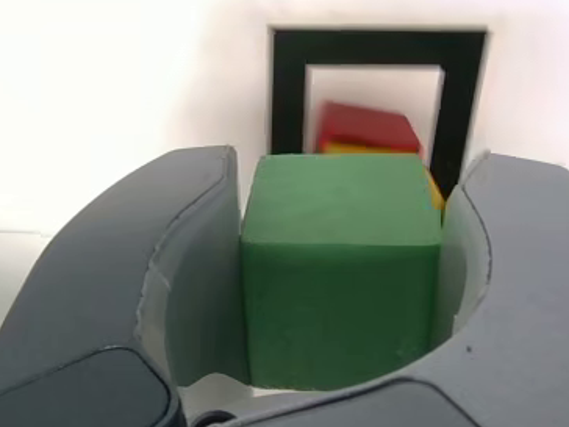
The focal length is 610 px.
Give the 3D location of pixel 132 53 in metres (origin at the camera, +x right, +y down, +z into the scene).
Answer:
(-0.071, -0.074, 0.277)

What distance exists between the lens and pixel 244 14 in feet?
0.888

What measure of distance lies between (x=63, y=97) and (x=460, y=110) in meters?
0.190

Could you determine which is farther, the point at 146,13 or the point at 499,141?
the point at 499,141

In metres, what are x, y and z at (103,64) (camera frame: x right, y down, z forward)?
(-0.085, -0.069, 0.279)

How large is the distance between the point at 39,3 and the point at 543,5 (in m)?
0.222

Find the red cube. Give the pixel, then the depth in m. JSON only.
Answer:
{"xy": [369, 127], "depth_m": 0.277}

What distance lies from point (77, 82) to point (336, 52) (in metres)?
0.122

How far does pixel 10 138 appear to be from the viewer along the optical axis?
29.5 centimetres

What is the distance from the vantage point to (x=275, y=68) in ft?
0.929

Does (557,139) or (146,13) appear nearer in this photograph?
(146,13)

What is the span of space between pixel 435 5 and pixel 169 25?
0.387 feet

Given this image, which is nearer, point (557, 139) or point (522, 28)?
point (522, 28)

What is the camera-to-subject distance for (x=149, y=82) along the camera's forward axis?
0.284 m

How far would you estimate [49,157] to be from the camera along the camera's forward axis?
301mm

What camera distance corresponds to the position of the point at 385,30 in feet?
0.907

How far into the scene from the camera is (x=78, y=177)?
0.307m

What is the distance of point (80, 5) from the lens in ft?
0.870
